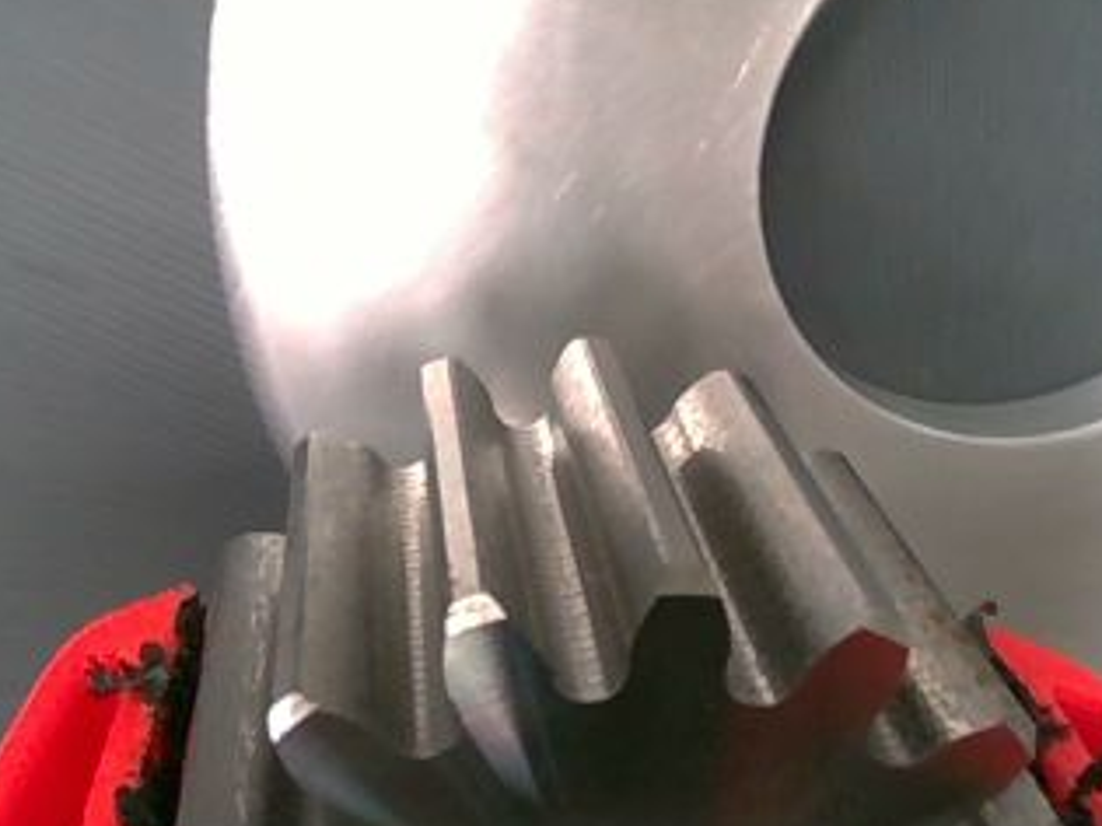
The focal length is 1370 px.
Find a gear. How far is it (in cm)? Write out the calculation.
Location: (617, 817)
Endpoints: (190, 747), (1030, 747)
Apparent size = 1030 - 190 = 840 px
Physical size ≈ 4.4 cm
Distance = focal length × physical size / apparent size = 1370 × 4.4 / 840 = 7.2 cm
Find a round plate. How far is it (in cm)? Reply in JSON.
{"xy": [704, 5], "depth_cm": 10.4}
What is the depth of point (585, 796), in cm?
6.9
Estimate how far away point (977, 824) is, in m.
0.073
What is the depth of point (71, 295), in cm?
11.6
